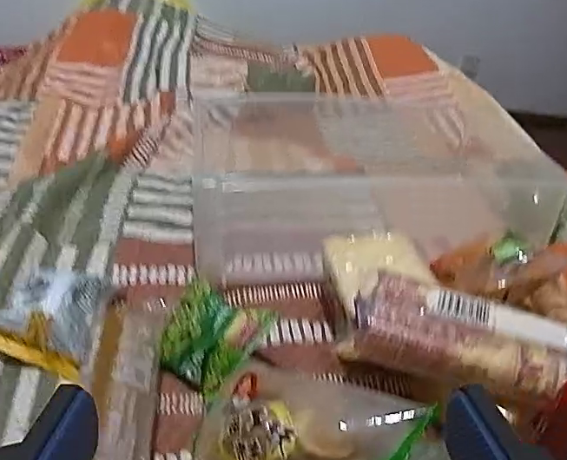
Q1. Give me the depth of the long biscuit pack at (455, 331). Reply in plain English.
A1. From the lens, the long biscuit pack at (455, 331) is about 22.0 cm away.

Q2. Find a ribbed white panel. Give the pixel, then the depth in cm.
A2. This image doesn't seem to have a ribbed white panel in it.

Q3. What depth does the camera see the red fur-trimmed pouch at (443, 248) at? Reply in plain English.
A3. I don't see the red fur-trimmed pouch anywhere in the frame.

